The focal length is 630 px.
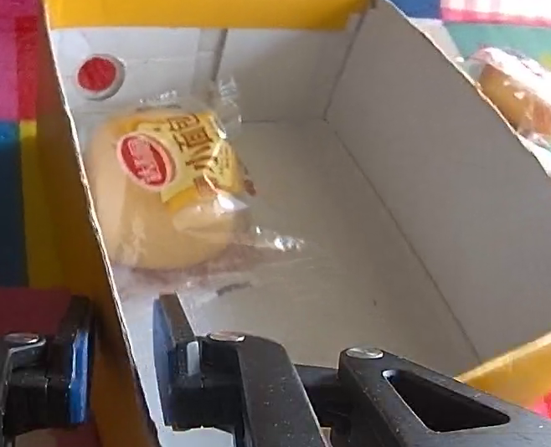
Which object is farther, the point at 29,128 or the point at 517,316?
the point at 29,128

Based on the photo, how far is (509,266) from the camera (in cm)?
21.8

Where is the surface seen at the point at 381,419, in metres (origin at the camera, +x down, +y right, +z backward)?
(0.026, 0.015, -0.081)

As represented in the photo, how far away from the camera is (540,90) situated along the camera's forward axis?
1.171ft

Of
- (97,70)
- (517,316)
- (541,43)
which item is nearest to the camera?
(517,316)

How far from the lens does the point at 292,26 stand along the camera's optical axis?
0.27 m

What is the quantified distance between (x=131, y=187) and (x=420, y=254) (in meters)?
0.12

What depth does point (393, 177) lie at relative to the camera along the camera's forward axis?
10.64 inches

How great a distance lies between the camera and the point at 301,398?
8.5cm

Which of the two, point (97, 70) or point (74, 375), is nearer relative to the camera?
point (74, 375)

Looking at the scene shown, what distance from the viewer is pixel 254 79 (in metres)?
0.28

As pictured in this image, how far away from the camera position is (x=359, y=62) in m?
0.28

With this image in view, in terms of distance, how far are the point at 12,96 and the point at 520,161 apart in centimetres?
22.4

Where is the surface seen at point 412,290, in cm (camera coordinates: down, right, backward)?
(2.7, 5.5, -24.6)

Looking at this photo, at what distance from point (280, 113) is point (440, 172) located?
0.281 feet

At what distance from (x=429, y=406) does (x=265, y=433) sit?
2.7cm

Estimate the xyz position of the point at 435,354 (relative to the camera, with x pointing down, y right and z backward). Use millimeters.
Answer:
(49, 61, -229)

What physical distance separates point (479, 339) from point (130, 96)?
0.584 feet

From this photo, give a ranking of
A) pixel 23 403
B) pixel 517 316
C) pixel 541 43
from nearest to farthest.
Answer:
pixel 23 403, pixel 517 316, pixel 541 43

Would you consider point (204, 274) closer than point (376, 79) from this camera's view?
Yes

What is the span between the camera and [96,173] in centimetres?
22.0

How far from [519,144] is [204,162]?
0.377ft

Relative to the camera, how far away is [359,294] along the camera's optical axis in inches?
9.30
